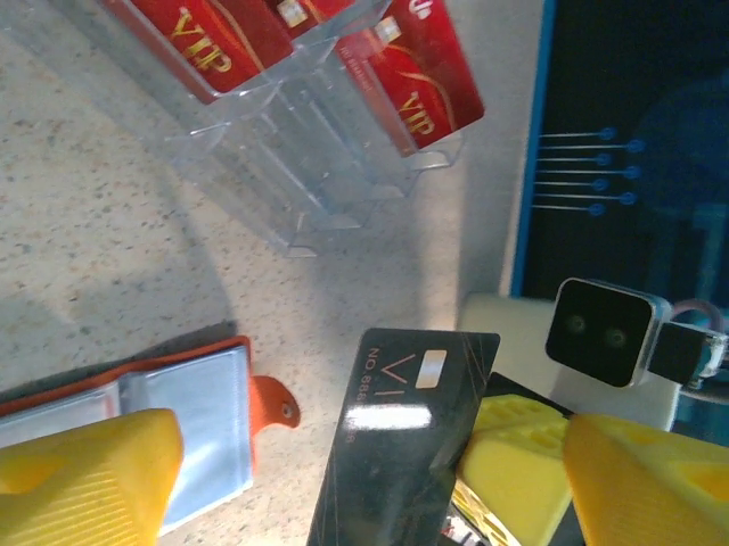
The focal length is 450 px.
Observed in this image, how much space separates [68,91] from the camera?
0.621 ft

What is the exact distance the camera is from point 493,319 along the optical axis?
1.684 feet

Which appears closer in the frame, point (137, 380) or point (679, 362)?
point (679, 362)

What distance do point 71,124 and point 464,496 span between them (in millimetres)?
218

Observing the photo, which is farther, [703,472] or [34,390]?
[34,390]

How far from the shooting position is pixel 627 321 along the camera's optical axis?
18.9 cm

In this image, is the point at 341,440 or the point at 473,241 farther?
the point at 473,241

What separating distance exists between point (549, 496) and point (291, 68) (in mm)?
200

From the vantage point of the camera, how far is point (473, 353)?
0.414ft

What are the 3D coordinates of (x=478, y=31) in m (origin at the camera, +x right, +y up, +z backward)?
(0.124, 0.261, -0.476)

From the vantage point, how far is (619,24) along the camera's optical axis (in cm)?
63.5

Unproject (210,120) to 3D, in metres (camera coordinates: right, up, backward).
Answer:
(-0.077, 0.076, -0.220)

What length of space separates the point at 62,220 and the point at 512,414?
0.21 m

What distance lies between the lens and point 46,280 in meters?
0.19

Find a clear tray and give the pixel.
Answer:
[285, 182]

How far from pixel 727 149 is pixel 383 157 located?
0.55m

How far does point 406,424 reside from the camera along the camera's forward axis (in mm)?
118

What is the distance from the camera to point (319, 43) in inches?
8.00
